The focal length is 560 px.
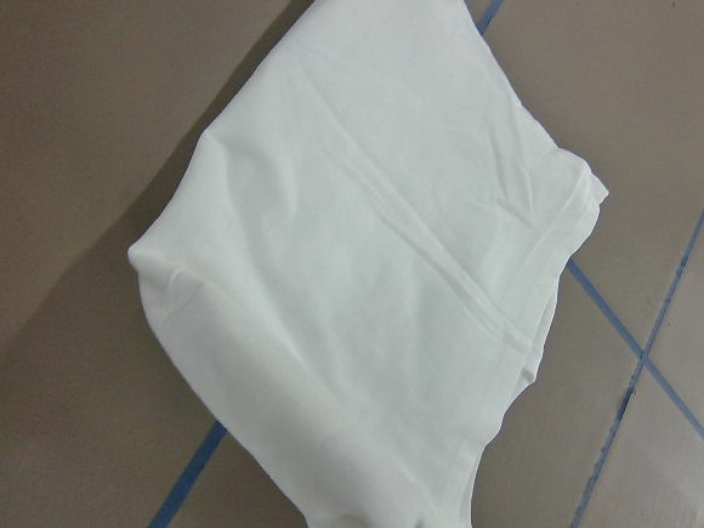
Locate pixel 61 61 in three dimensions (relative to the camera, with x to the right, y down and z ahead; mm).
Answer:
(-145, -101, 283)

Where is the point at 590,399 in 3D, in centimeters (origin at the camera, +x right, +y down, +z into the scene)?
(23.9, 13.6, 56.4)

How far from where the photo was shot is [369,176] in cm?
39.2

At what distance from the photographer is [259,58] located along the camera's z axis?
34.2 cm

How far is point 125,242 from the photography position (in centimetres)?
30.5

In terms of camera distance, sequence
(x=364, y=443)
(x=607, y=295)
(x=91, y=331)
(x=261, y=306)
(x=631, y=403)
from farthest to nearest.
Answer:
(x=631, y=403) → (x=607, y=295) → (x=261, y=306) → (x=91, y=331) → (x=364, y=443)

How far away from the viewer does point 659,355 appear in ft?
2.092

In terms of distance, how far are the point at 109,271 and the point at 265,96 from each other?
0.450 ft

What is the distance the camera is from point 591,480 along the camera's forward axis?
1.883 ft

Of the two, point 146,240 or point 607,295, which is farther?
point 607,295

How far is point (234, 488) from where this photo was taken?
35.0 centimetres

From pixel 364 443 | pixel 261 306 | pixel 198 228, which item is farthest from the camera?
pixel 261 306

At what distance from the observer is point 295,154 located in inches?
14.10

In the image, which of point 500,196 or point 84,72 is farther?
point 500,196

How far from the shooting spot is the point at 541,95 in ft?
1.613

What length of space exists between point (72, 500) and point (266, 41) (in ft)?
0.919

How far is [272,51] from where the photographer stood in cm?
34.6

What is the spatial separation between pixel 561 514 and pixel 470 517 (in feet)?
0.427

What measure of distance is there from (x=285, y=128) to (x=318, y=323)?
12.8cm

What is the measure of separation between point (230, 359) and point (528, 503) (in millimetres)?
364

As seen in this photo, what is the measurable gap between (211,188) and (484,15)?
27.1 centimetres

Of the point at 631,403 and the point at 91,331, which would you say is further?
the point at 631,403

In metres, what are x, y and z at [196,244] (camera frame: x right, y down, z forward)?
(-0.088, -0.011, 0.318)
